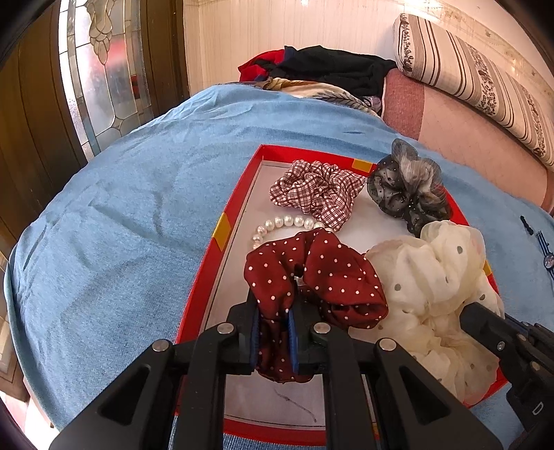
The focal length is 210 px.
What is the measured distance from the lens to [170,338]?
0.388 feet

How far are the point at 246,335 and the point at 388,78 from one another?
0.711m

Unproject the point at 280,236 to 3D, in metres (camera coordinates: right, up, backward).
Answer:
(0.004, -0.004, -0.177)

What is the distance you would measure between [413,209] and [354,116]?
1.193 feet

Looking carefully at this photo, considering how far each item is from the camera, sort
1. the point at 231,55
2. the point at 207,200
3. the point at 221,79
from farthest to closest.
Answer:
1. the point at 221,79
2. the point at 231,55
3. the point at 207,200

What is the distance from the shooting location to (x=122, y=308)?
0.126 metres

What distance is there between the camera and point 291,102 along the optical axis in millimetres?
422

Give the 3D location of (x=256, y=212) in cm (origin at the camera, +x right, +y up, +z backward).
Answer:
(-1.7, 1.8, -19.5)

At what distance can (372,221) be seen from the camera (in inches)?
7.67

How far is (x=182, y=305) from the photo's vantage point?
136 millimetres

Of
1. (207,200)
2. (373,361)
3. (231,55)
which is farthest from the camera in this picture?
(231,55)

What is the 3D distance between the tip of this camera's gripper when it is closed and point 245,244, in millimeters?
53

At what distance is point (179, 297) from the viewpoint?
0.458 ft

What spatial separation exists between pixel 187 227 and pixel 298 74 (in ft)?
1.999

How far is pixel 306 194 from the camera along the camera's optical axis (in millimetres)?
172

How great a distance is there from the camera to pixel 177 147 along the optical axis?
0.299 metres

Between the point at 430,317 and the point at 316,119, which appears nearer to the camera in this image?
the point at 430,317

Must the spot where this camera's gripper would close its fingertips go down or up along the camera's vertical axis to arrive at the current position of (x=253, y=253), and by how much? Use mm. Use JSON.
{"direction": "up", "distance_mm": 24}

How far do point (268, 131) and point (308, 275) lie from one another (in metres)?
0.305

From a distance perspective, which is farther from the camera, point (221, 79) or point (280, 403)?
point (221, 79)

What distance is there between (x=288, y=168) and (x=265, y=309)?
19.1 centimetres

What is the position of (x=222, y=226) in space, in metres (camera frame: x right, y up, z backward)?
(-0.039, 0.004, -0.152)

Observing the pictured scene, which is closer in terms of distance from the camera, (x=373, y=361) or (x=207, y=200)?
(x=373, y=361)

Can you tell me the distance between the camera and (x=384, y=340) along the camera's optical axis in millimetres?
64

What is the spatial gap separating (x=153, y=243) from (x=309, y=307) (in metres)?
0.149

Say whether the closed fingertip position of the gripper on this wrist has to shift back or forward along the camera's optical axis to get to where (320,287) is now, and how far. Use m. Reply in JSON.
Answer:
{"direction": "back", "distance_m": 0.031}

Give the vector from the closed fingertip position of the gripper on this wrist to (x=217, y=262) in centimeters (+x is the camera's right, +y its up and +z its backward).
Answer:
(-4.1, 1.3, -1.6)
